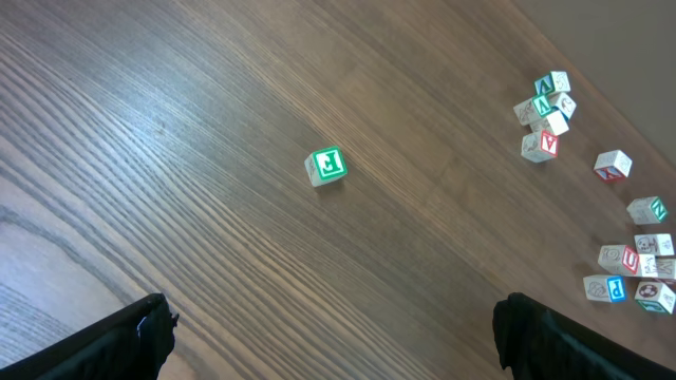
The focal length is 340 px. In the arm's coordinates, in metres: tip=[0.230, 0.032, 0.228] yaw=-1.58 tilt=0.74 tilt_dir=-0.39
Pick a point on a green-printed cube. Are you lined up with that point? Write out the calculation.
Green-printed cube: at (324, 163)
Where the gripper would land if lowered straight down: (253, 278)
Gap right in the picture ≈ 0.058 m
Gap up in the picture ≈ 0.110 m
Picture right, in the arm's axes = (cos(yaw), sin(yaw)) = (cos(-1.58), sin(-1.58)) = (-0.009, -1.000)
Picture up, in the arm's axes = (-sin(yaw), cos(yaw)) = (1.000, -0.009)
Move = gap right · picture right + gap up · picture up = 0.058 · (-0.009, -1.000) + 0.110 · (1.000, -0.009) = (0.109, -0.059) m
Goal = tip + move = (0.230, 0.032) + (0.109, -0.059) = (0.339, -0.027) m
Length of the move = √(0.109² + (-0.059)²) = 0.124 m
Lined up (within 0.02 m)? 0.124 ≥ 0.02, so no
